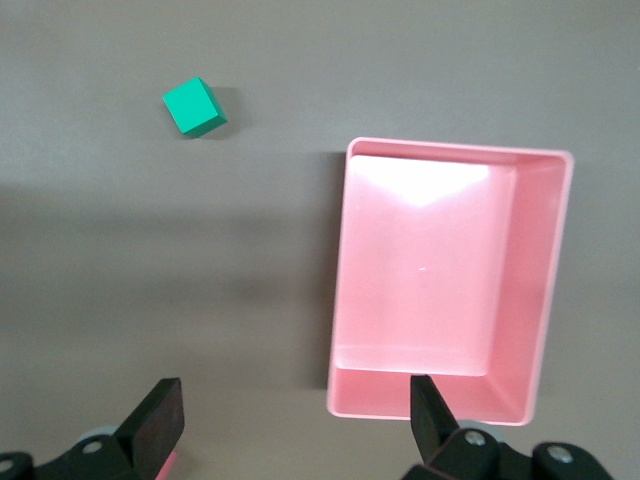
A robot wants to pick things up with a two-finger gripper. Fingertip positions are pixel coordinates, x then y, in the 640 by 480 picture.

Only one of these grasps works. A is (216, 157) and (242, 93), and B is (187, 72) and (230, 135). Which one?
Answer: B

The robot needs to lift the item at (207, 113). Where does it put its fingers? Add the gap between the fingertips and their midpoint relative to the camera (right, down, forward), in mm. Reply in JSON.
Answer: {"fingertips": [[173, 123], [224, 97]], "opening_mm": 72, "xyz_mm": [-153, -162, 475]}

